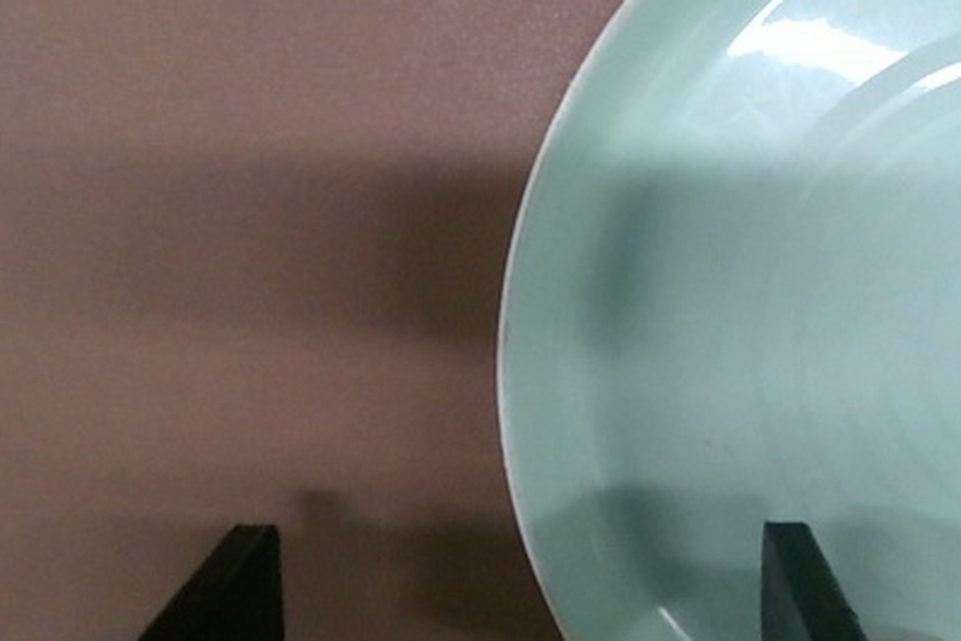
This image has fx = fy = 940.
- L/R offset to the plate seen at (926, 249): Right by 6.8 cm
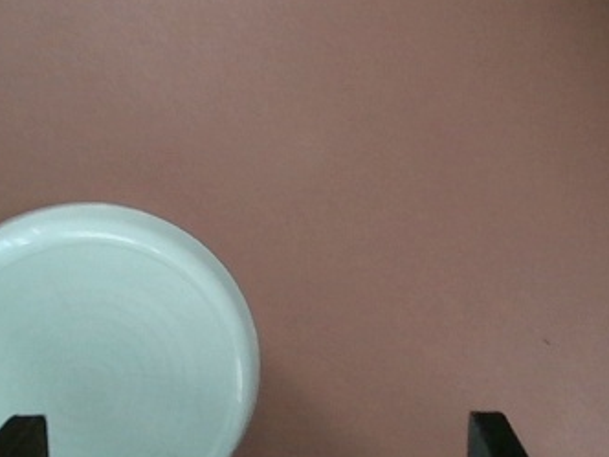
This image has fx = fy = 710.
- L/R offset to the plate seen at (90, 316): Left by 10.1 cm
